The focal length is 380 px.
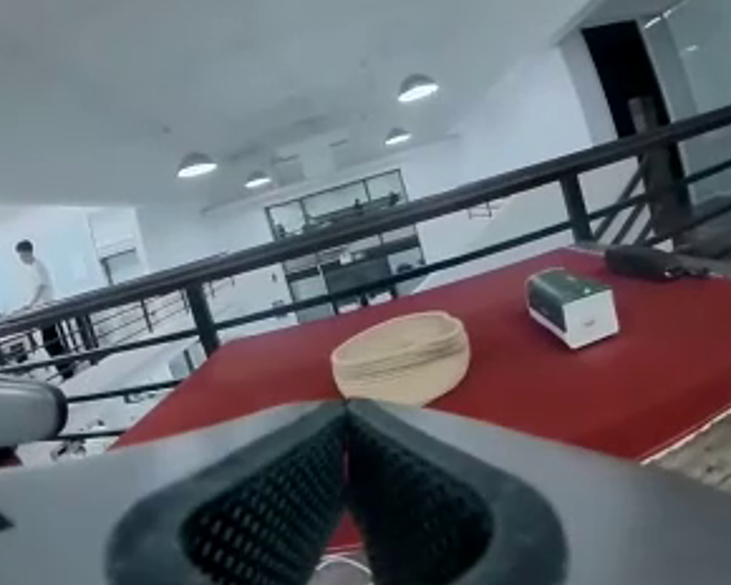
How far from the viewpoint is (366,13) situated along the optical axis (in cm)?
387.2

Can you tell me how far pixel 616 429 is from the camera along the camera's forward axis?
1.283 feet

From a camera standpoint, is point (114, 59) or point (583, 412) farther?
point (114, 59)

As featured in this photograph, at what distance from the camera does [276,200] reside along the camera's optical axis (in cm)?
827.5

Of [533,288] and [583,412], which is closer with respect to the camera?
[583,412]

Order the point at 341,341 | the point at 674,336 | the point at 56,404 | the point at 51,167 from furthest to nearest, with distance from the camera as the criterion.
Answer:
the point at 51,167 → the point at 341,341 → the point at 674,336 → the point at 56,404

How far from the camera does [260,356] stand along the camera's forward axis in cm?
99.2

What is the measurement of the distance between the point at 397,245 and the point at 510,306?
8143mm

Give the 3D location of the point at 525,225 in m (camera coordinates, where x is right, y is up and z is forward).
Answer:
(1.210, 0.471, 2.711)

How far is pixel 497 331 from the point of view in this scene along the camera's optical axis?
72.7 cm

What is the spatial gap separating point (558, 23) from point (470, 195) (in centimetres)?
299.3

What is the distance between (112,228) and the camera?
5.950m

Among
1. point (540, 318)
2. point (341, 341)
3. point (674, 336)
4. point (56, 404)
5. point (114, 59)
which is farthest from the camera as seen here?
point (114, 59)

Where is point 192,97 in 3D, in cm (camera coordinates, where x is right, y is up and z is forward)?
(-240.2, 263.1, 442.9)

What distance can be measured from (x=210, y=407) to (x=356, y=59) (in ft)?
18.064

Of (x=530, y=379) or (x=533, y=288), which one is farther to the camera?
(x=533, y=288)

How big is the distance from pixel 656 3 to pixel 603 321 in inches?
193.44

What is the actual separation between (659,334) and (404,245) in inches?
332.92

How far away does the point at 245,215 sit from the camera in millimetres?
8285

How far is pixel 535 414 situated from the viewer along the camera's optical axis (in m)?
0.457

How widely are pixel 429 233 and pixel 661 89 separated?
5.630 metres

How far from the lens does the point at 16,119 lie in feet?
10.248

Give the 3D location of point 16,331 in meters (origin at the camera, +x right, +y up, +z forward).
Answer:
(-1.522, -0.247, 1.318)
